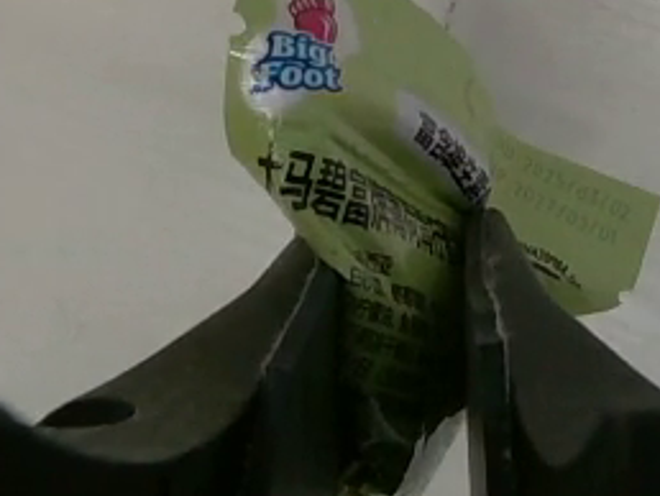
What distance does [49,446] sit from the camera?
0.143ft

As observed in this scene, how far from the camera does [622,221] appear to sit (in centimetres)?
17.2

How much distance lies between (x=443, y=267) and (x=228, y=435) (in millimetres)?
63

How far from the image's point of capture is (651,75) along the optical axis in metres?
0.199

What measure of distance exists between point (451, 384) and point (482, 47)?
0.325 ft

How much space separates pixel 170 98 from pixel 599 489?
196 millimetres

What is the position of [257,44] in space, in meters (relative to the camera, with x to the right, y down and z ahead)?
(-0.008, -0.022, 0.107)

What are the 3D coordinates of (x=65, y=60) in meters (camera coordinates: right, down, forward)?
(-0.058, -0.042, 0.224)

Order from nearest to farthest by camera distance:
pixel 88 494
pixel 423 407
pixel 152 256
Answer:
pixel 88 494 < pixel 423 407 < pixel 152 256

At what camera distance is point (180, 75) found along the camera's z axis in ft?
0.722

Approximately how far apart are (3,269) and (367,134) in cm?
15.2

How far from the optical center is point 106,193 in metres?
0.233

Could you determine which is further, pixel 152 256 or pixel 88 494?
pixel 152 256

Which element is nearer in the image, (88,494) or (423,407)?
(88,494)

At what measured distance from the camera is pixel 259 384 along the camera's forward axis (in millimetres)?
84

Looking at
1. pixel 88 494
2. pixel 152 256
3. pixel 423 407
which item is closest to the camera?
pixel 88 494

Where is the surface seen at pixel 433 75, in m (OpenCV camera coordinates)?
(0.014, -0.023, 0.130)

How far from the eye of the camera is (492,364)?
0.088 metres

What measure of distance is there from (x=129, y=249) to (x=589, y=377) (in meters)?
0.166

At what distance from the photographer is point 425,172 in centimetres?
12.5

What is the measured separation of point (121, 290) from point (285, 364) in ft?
0.516

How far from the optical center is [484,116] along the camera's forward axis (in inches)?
5.56
